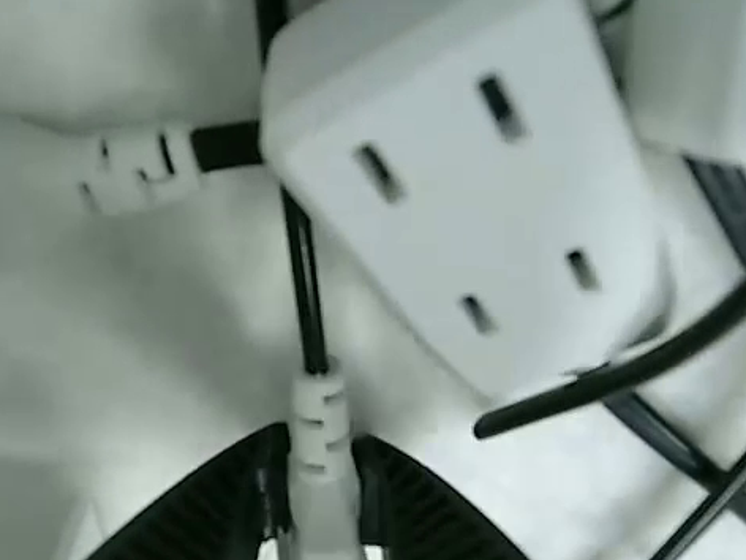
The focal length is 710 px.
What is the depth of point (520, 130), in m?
0.065
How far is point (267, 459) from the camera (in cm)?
11.3
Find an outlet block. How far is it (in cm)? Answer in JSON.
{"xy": [463, 177], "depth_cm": 6.7}
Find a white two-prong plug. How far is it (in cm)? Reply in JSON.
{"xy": [318, 548], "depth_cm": 11.3}
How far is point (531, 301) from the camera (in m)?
0.078
